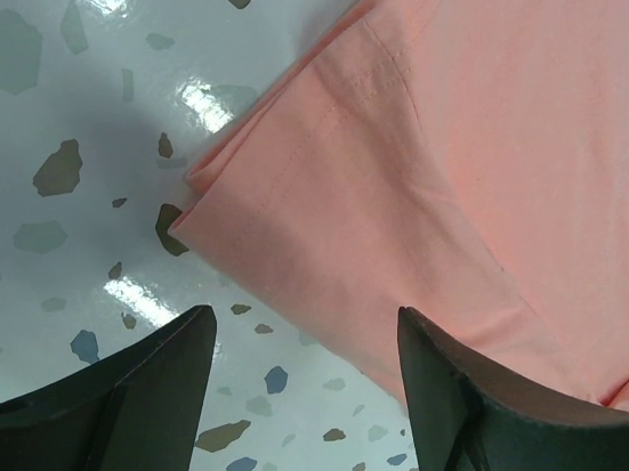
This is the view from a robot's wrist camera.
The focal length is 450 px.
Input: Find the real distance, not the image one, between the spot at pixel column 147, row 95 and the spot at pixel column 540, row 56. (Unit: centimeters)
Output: 19.1cm
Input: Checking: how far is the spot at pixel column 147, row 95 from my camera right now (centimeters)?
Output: 15.3cm
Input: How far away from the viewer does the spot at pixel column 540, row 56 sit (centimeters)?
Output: 22.3cm
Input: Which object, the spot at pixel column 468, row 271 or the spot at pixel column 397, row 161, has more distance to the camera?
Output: the spot at pixel column 468, row 271
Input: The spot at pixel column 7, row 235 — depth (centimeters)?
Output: 14.8cm
